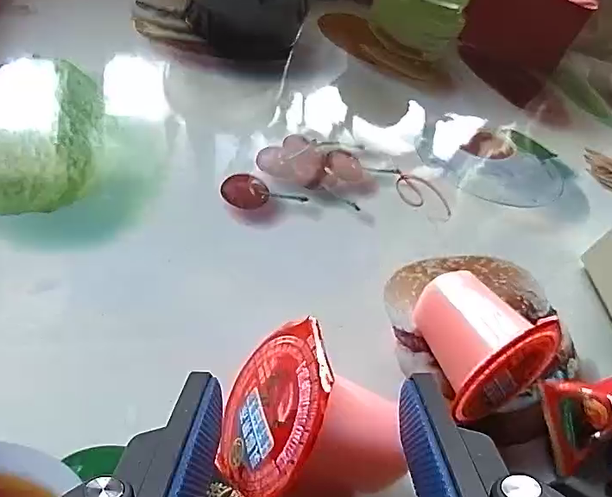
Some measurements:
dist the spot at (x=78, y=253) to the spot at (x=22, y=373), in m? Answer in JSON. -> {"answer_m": 0.045}
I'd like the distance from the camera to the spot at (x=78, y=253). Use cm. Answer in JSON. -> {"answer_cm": 15.9}
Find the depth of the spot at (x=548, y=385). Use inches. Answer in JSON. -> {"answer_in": 6.6}
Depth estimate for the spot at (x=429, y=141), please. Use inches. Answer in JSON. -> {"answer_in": 10.5}
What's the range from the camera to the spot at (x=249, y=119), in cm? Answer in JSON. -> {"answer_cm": 22.6}
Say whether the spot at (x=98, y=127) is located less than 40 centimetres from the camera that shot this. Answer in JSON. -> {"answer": true}
